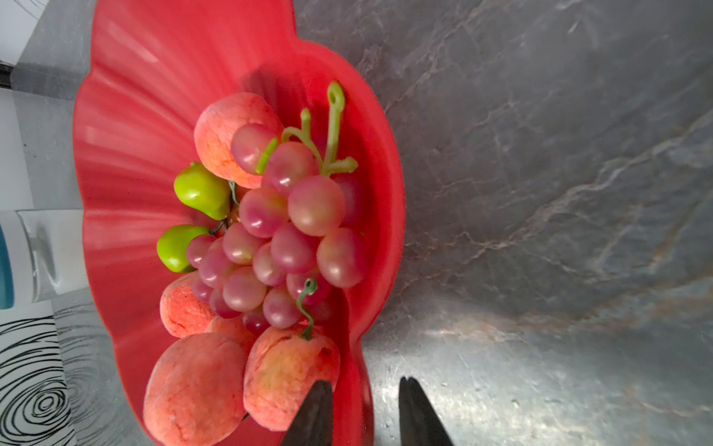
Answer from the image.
- Report the point-to-point distance between the surface at column 528, row 338 and the surface at column 193, row 363. Tell me briefly.
- Around 131mm, point to point.
- Tell me whether the surface at column 211, row 93 is closer to the camera than the surface at column 193, row 363. Return a boolean.
- false
- The surface at column 426, row 8 or the surface at column 229, row 224: which one is nearer the camera? Answer in a sentence.
- The surface at column 426, row 8 is closest.
- depth of the surface at column 223, row 281 relative to the surface at column 528, row 338, how much more
Answer in a sentence.
- The gap is 26mm.
- does the surface at column 502, row 372 sit further than 170mm away from the lens
Return a boolean.
- false
